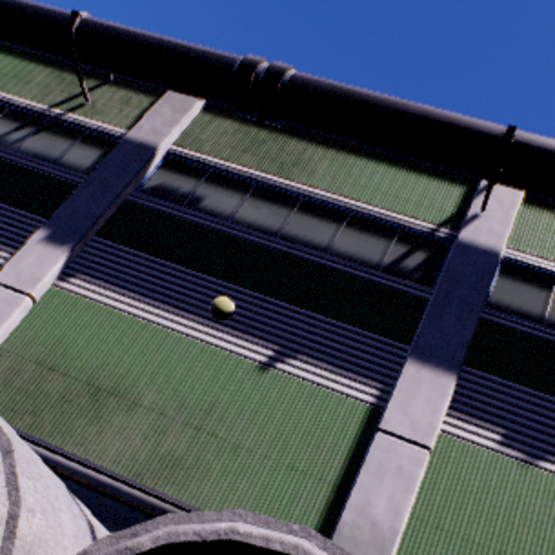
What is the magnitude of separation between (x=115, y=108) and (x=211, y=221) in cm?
473

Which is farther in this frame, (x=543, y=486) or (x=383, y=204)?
(x=383, y=204)

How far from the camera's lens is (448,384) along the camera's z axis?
9.94 metres

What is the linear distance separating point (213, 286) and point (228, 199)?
8.70 ft

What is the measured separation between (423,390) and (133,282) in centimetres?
607

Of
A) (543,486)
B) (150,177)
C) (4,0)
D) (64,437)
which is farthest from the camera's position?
(4,0)

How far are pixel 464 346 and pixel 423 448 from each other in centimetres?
226

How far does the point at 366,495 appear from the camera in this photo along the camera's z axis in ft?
28.3

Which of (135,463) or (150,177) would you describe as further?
(150,177)

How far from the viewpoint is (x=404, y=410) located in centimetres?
962

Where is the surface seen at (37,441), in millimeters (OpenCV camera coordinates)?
(-3943, 2716, 9402)

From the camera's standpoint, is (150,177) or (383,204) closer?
(383,204)

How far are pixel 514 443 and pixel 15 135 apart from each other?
13384 millimetres

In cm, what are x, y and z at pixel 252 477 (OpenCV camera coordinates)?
(-42, 328, 911)

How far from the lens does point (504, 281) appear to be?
11929mm

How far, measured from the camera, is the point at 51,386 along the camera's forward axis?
10.4 meters

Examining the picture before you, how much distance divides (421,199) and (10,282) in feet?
28.7

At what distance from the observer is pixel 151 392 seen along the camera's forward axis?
1026 centimetres

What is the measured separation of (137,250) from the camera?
12574 millimetres

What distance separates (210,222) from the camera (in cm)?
1306

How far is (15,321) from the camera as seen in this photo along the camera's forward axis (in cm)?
1129

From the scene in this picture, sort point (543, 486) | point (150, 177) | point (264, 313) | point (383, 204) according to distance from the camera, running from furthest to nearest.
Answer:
point (150, 177)
point (383, 204)
point (264, 313)
point (543, 486)

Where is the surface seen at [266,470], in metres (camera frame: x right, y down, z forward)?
(-0.18, 3.18, 9.18)
